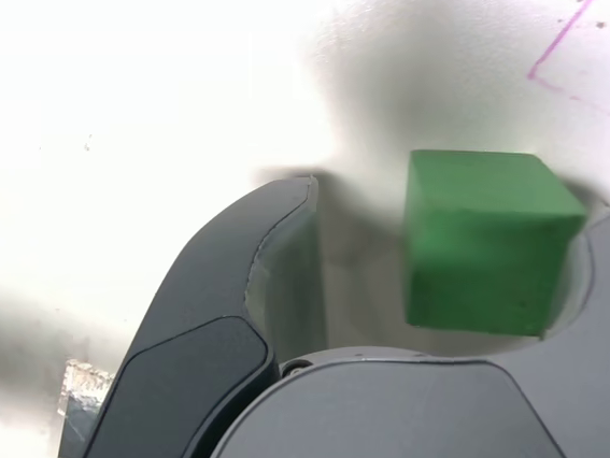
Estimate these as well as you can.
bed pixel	Not found
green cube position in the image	(495, 247)
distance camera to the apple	Apple not found
